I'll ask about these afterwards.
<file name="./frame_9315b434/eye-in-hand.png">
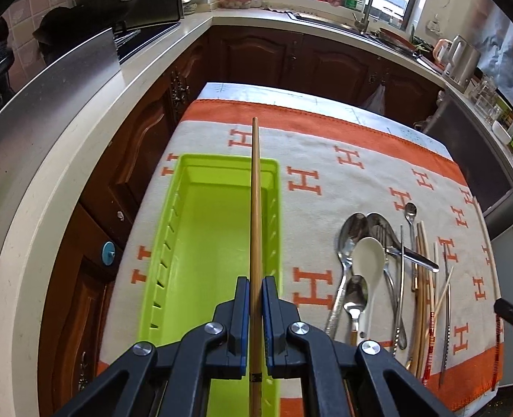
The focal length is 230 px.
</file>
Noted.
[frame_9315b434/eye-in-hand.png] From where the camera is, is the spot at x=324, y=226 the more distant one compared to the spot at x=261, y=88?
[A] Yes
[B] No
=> B
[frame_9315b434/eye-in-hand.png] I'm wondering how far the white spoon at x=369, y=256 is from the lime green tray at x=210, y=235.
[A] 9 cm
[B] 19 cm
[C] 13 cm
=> B
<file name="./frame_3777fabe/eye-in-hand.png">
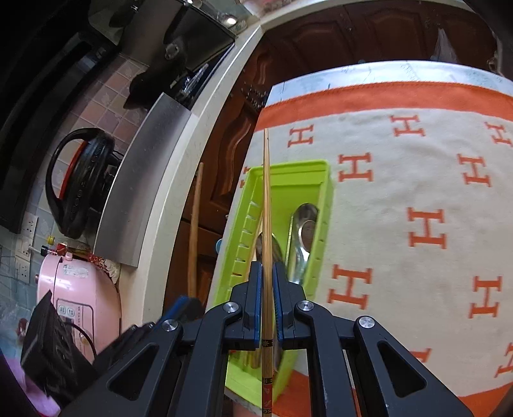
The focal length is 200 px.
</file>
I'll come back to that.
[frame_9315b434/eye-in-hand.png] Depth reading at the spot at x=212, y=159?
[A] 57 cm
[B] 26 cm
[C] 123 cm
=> B
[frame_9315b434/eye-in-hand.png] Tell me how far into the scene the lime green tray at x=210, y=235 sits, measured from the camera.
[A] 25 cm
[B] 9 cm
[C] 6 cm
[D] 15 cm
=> A
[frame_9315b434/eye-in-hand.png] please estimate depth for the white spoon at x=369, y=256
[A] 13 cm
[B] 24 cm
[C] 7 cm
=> B
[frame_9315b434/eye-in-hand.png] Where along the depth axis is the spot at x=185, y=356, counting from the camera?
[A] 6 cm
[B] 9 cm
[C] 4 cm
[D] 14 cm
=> A
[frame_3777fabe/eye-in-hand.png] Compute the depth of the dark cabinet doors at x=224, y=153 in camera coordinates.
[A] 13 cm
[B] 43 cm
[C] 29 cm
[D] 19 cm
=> B
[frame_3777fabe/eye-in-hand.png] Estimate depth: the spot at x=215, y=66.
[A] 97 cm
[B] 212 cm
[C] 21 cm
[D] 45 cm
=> D
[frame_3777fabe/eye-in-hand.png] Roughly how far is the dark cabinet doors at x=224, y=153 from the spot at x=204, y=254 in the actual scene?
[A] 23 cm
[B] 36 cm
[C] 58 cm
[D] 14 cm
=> A
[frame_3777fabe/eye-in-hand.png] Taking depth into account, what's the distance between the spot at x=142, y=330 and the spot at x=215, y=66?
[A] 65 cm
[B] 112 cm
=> A
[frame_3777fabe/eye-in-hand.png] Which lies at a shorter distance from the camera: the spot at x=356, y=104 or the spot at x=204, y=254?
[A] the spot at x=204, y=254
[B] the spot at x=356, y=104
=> B
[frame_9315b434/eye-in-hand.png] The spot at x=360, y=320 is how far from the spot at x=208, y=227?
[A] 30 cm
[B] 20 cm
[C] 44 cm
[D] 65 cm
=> B
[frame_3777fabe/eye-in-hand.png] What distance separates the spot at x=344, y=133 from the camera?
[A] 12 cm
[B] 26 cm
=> B
